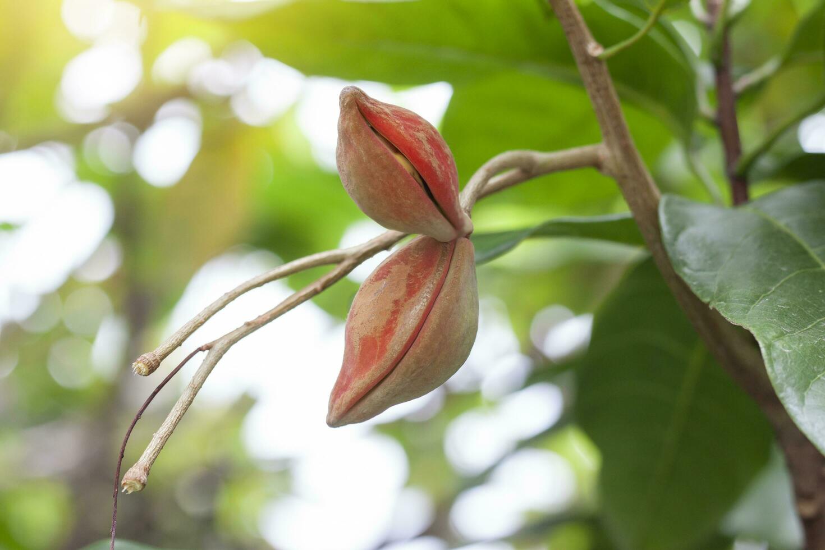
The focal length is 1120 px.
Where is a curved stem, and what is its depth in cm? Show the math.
Pixel: (345, 265)
Endpoints: (118, 470), (600, 143)
Size in pixels = √((600 - 118)² + (470 - 143)²) = 582 px
Real size ≈ 16.6 cm
Depth = focal length × real size / size in pixels = 1120 × 16.6 / 582 = 31.9 cm
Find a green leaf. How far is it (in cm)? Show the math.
Pixel: (559, 228)
Endpoints: (473, 243), (635, 225)
Size in pixels = √((635 - 473)² + (243 - 225)²) = 163 px
Real size ≈ 6.0 cm
Depth = focal length × real size / size in pixels = 1120 × 6.0 / 163 = 41.2 cm
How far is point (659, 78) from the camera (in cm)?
44.9
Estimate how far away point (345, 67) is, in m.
0.494
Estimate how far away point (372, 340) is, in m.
0.307
